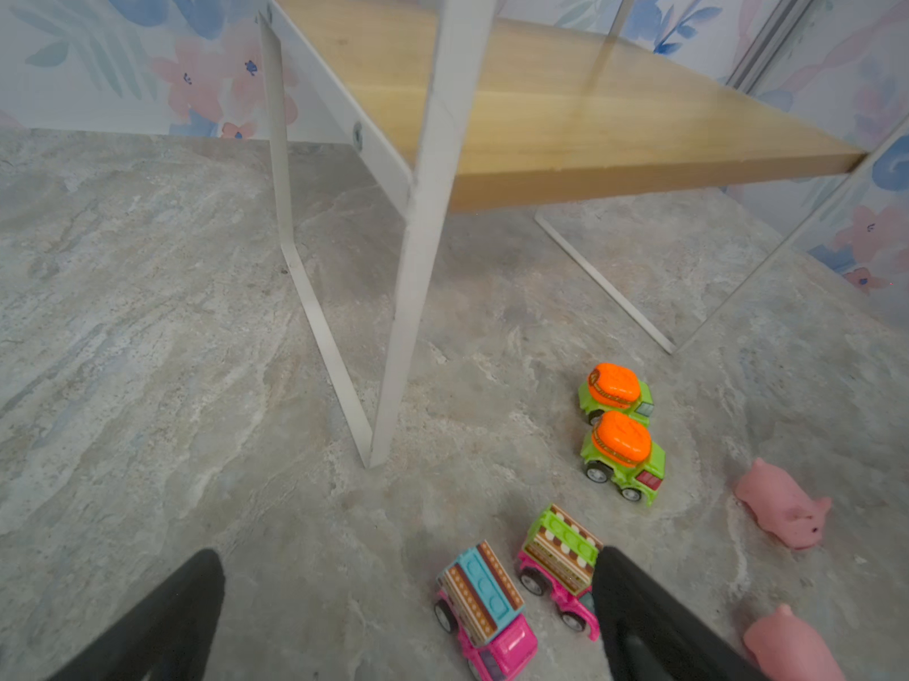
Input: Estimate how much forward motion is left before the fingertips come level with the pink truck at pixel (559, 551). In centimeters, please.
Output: 5.7 centimeters or so.
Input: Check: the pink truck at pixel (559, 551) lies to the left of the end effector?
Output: Nope.
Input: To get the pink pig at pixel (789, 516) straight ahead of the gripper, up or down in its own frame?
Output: In the end effector's frame, pointing straight at the pink pig at pixel (789, 516) requires the gripper to move down.
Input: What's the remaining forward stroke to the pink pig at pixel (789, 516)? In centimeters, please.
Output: Around 9.8 centimeters forward.
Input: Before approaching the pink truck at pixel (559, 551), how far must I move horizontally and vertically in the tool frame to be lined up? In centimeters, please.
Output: It's 7.2 centimeters right and 7.2 centimeters down in the gripper's frame.
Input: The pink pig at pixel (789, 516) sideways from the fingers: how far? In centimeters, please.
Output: Looks like 23.2 centimeters right.
